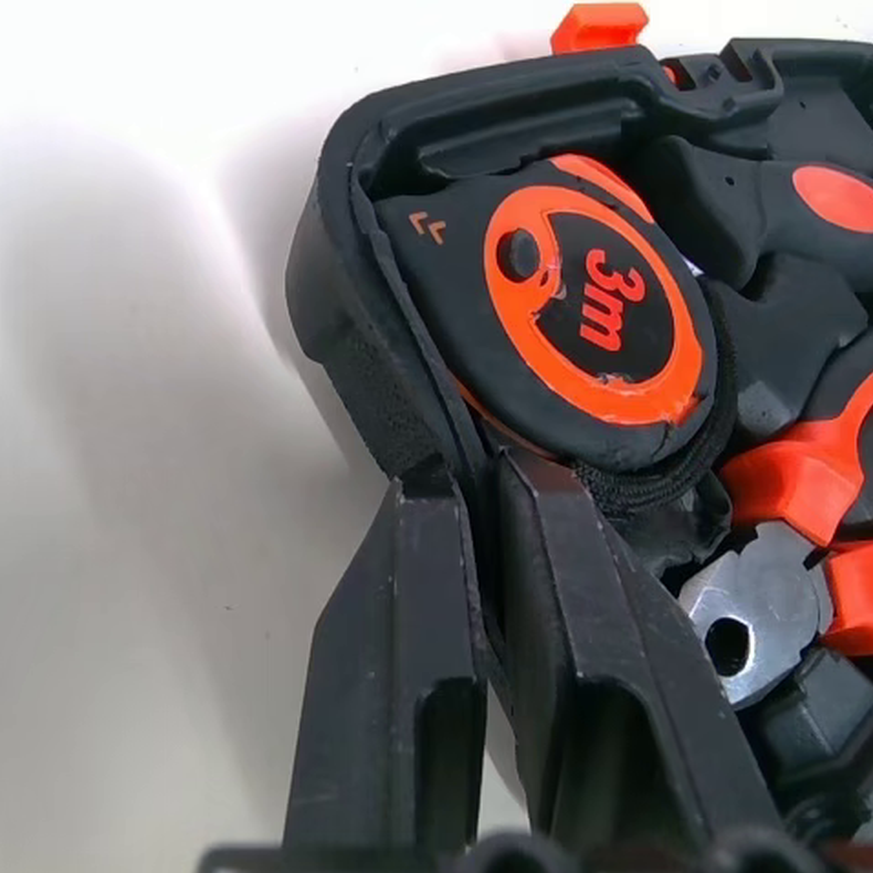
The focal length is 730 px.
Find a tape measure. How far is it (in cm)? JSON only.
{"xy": [565, 311], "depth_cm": 11.1}
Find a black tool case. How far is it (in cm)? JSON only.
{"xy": [552, 603], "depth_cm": 6.7}
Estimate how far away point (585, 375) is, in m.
0.109
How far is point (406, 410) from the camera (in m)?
0.099
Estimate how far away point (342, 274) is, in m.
0.098
